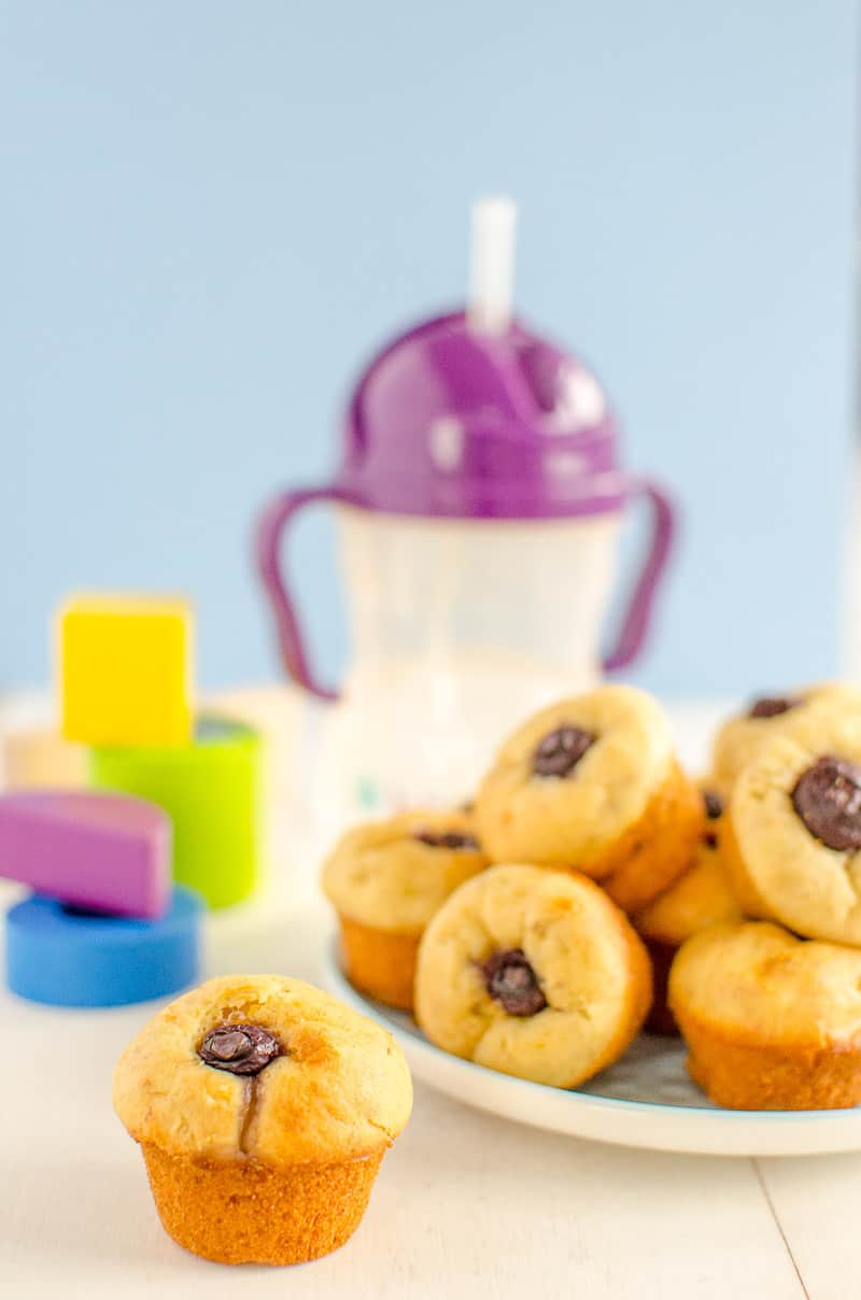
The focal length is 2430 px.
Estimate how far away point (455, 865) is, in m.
0.516
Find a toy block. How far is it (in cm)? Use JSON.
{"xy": [101, 954], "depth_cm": 53.7}
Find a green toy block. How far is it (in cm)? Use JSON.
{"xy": [200, 802], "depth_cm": 59.5}
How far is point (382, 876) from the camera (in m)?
0.518
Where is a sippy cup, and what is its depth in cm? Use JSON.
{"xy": [466, 548], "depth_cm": 66.8}
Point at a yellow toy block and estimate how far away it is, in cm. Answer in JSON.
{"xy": [125, 669], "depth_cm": 59.7}
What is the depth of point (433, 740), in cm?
64.4
